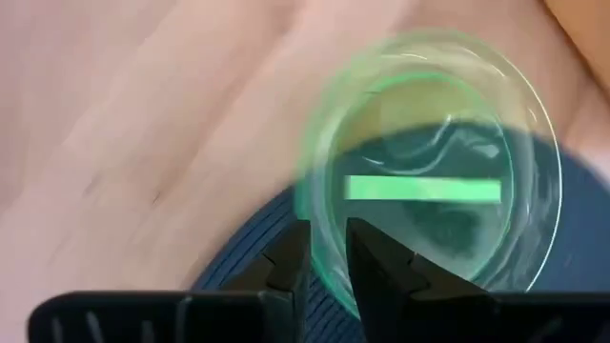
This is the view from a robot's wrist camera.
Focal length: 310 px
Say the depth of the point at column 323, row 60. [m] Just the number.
0.151

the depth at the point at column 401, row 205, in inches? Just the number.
6.2

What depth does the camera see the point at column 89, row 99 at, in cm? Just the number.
12.0

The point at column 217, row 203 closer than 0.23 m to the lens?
yes

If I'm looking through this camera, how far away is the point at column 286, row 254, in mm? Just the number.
75

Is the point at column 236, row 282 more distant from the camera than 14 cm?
no

